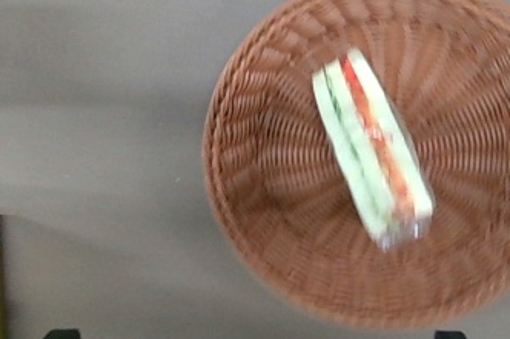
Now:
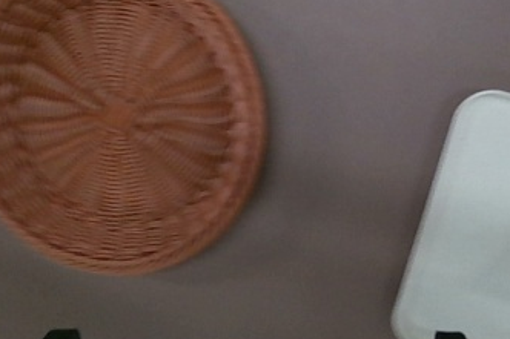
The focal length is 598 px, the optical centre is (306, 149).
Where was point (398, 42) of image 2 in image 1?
out of view
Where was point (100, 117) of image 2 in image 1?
hidden
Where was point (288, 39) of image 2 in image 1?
out of view
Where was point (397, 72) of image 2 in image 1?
out of view
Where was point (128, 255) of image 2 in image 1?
[422, 303]
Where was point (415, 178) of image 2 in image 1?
out of view
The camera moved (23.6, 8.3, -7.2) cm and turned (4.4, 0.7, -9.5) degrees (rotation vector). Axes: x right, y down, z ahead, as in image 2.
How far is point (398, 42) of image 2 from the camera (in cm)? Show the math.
Match in image 1: out of view, so can't triangulate
Depth ≈ 55.9 cm
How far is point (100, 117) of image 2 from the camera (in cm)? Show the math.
Match in image 1: hidden, so can't triangulate
Depth ≈ 58.3 cm
